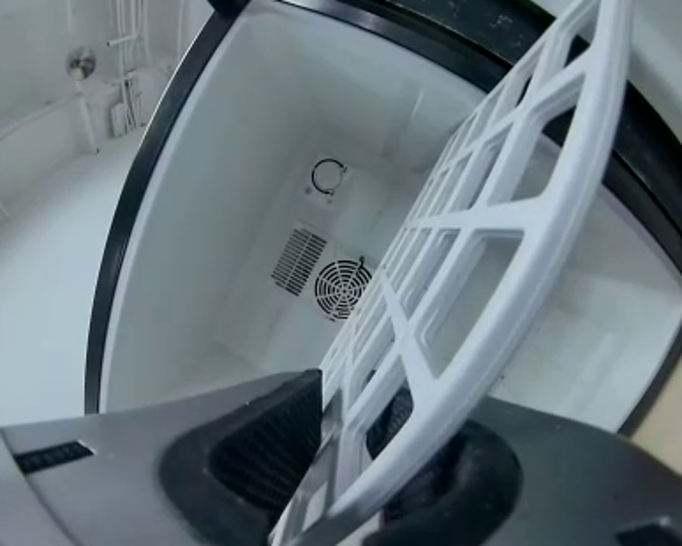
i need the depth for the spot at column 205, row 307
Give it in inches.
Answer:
12.1 inches
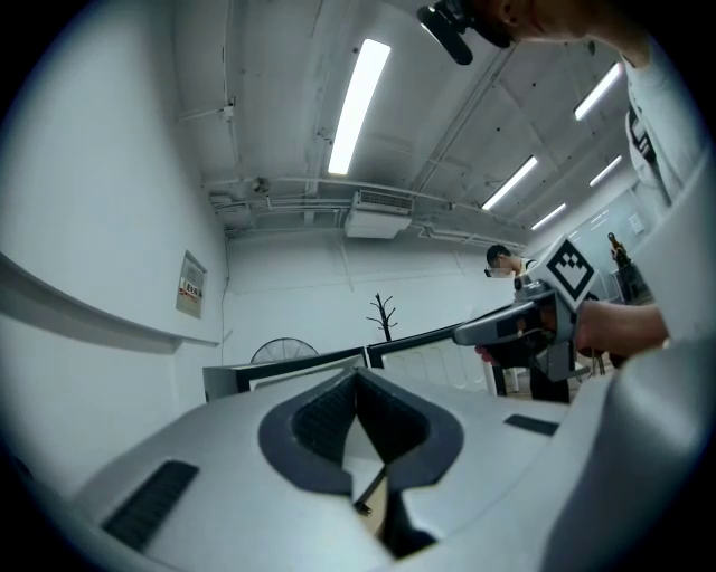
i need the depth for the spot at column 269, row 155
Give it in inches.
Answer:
59.1 inches
